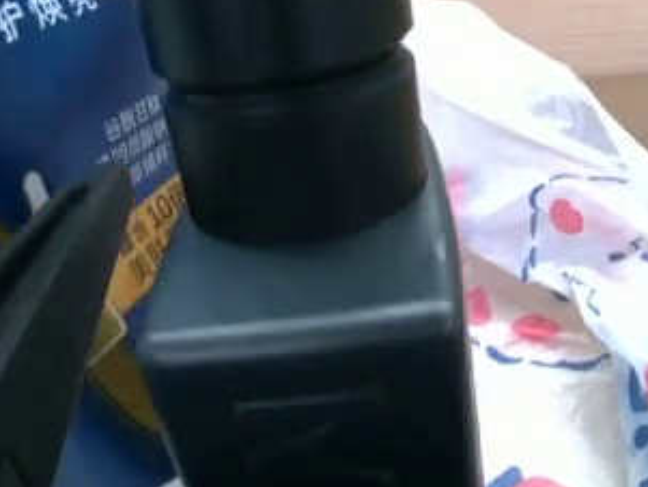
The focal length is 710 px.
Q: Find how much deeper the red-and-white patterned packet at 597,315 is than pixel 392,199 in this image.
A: about 96 millimeters
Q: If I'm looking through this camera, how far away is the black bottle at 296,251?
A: about 82 millimeters
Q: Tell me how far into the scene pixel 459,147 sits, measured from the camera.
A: about 230 millimeters
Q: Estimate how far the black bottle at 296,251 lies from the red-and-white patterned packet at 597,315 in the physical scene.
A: about 124 millimeters
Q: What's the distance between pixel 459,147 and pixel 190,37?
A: about 167 millimeters
